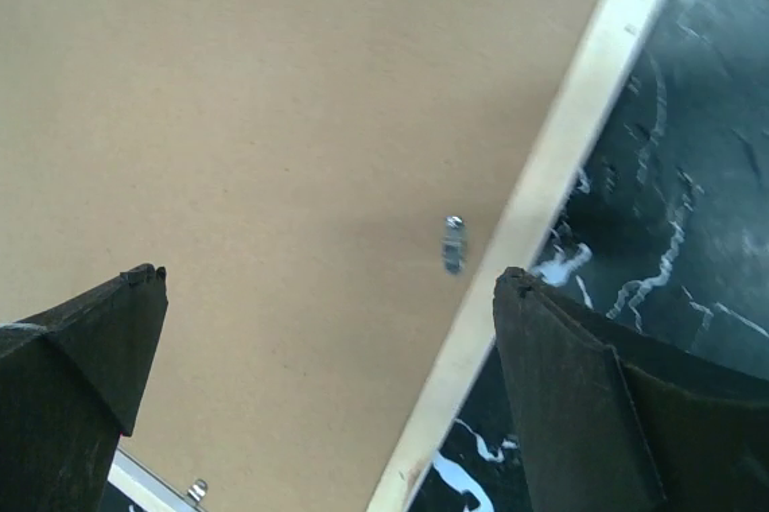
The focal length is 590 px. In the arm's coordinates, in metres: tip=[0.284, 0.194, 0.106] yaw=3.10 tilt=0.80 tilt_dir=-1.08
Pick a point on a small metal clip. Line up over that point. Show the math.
Small metal clip: at (455, 225)
Spot straight below the gripper: (431, 219)
Offset right in the image ≈ 0.009 m
Offset up in the image ≈ -0.002 m
Image right, in the arm's axes = (cos(yaw), sin(yaw)) = (cos(3.10), sin(3.10)) = (-0.999, 0.042)
Image up, in the arm's axes = (-sin(yaw), cos(yaw)) = (-0.042, -0.999)
Move = offset right × image right + offset up × image up = 0.009 × (-0.999, 0.042) + (-0.002) × (-0.042, -0.999) = (-0.009, 0.002) m
Goal = tip + move = (0.284, 0.194) + (-0.009, 0.002) = (0.275, 0.196) m
Length of the move = √((-0.009)² + 0.002²) = 0.009 m
Lined up before moving (within 0.02 m)? 0.009 < 0.02, so yes
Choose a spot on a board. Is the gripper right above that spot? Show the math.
Board: at (193, 90)
Spot straight below the gripper: (431, 219)
Offset right in the image ≈ -0.107 m
Offset up in the image ≈ 0.048 m
Image right, in the arm's axes = (cos(yaw), sin(yaw)) = (cos(3.10), sin(3.10)) = (-0.999, 0.042)
Image up, in the arm's axes = (-sin(yaw), cos(yaw)) = (-0.042, -0.999)
Move = offset right × image right + offset up × image up = -0.107 × (-0.999, 0.042) + 0.048 × (-0.042, -0.999) = (0.105, -0.052) m
Goal = tip + move = (0.284, 0.194) + (0.105, -0.052) = (0.389, 0.142) m
Length of the move = √(0.105² + (-0.052)²) = 0.117 m
Lined up (within 0.02 m)? 0.117 ≥ 0.02, so no
